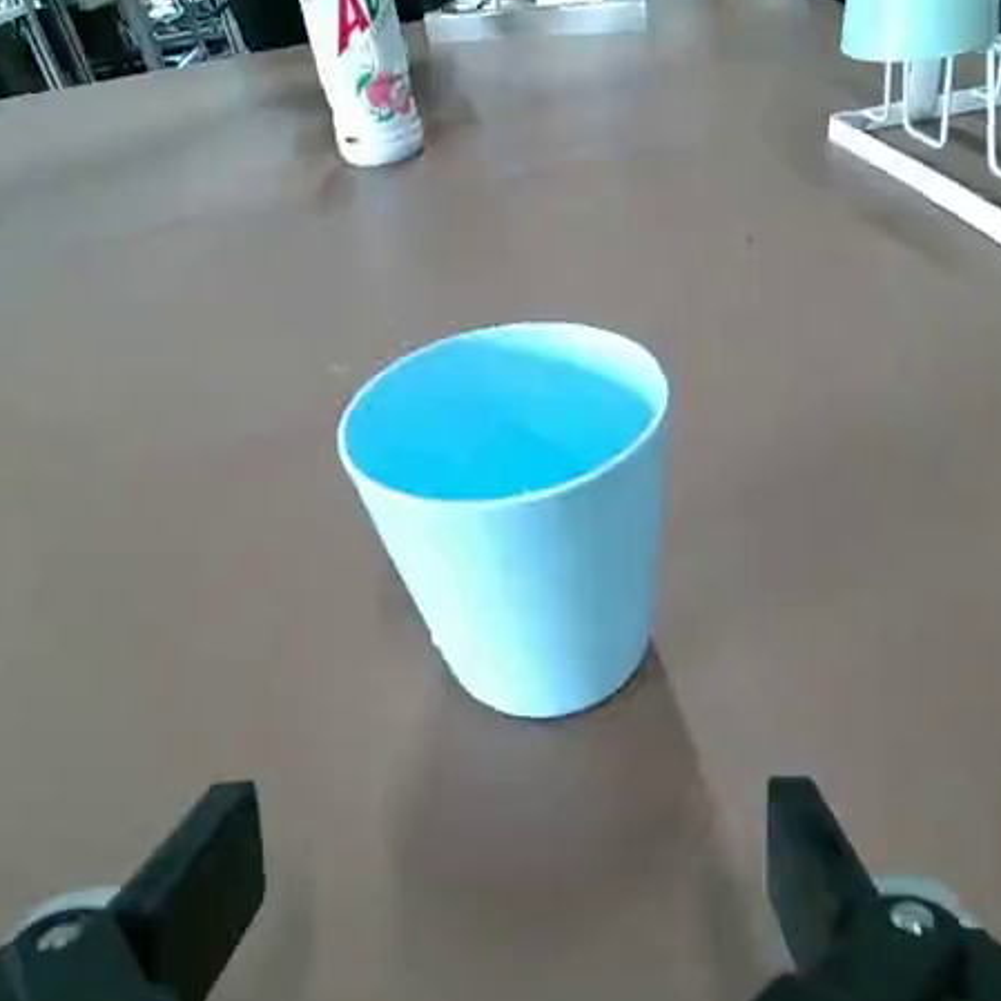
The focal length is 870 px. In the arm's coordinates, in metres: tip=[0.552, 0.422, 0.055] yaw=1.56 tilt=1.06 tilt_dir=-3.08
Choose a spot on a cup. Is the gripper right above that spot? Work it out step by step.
Cup: at (511, 516)
Going straight down, the gripper lands at: (558, 926)
Offset right in the image ≈ 0.001 m
Offset up in the image ≈ 0.045 m
Image right, in the arm's axes = (cos(yaw), sin(yaw)) = (cos(1.56), sin(1.56)) = (0.011, 1.000)
Image up, in the arm's axes = (-sin(yaw), cos(yaw)) = (-1.000, 0.011)
Move = offset right × image right + offset up × image up = 0.001 × (0.011, 1.000) + 0.045 × (-1.000, 0.011) = (-0.045, 0.001) m
Target = tip + move = (0.552, 0.422) + (-0.045, 0.001) = (0.507, 0.423) m
Length of the move = √((-0.045)² + 0.001²) = 0.045 m
Lined up (within 0.02 m)? 0.045 ≥ 0.02, so no
